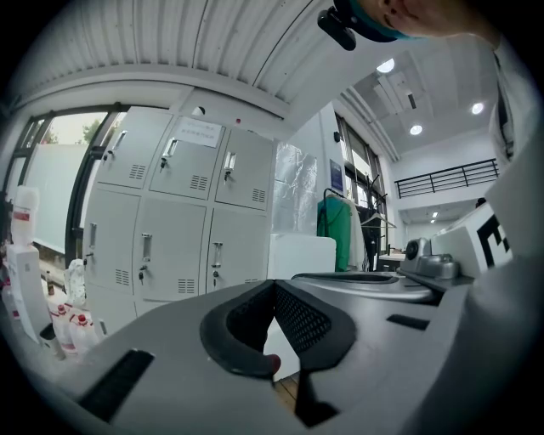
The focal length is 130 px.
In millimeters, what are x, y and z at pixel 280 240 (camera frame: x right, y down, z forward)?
(40, 117, 625)

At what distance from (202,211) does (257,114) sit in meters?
1.379

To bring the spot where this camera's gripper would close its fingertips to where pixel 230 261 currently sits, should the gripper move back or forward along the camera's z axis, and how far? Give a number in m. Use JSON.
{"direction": "forward", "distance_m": 0.434}

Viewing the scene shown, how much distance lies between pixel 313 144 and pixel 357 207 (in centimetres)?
104.6

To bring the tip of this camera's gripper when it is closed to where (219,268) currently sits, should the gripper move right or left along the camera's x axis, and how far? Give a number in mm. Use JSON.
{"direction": "left", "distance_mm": 240}

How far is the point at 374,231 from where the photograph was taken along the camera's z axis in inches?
46.74

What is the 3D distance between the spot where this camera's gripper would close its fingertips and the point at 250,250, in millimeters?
509

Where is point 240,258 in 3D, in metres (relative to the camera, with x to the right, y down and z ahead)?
(-0.150, 0.196, 0.566)

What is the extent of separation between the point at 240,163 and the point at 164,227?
455 millimetres

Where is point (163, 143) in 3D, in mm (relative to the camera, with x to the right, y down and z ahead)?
(-507, -341, 441)

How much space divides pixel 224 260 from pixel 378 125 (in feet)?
18.837

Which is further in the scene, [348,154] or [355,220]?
[348,154]

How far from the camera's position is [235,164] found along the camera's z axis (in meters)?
0.604

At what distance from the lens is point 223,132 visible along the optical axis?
1.926 ft

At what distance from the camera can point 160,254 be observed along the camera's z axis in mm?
403

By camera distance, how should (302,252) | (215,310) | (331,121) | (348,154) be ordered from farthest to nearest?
(348,154)
(331,121)
(302,252)
(215,310)

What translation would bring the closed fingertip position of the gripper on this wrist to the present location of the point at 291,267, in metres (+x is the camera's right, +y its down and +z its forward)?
(0.093, 0.214, 0.532)

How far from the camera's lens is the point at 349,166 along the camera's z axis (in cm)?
257.0

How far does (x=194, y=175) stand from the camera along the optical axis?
1.668 ft

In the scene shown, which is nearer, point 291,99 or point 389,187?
point 291,99

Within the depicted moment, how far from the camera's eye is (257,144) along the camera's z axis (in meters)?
0.677

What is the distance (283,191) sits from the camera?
2.709ft

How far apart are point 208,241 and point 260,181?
1.288ft

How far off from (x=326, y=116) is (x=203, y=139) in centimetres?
256.2

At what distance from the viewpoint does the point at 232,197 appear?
0.584 metres

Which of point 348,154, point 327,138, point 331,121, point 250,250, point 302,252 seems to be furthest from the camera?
point 348,154

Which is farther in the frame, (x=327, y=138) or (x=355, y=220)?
(x=327, y=138)
